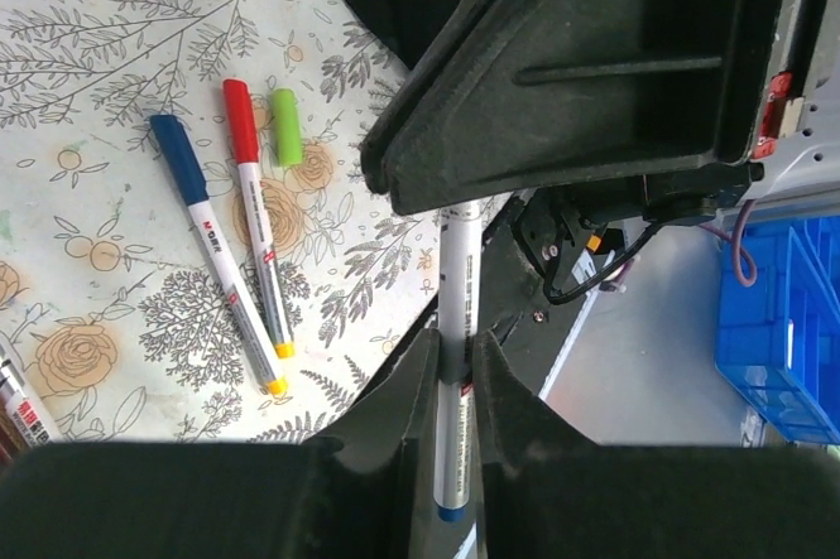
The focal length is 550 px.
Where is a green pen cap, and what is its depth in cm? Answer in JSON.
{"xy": [286, 111], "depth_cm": 28.8}
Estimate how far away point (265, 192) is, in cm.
28.5
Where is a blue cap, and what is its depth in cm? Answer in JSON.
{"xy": [166, 125], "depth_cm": 24.3}
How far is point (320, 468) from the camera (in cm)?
3.7
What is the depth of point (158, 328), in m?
0.240
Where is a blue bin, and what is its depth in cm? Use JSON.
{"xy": [783, 336], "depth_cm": 64.3}
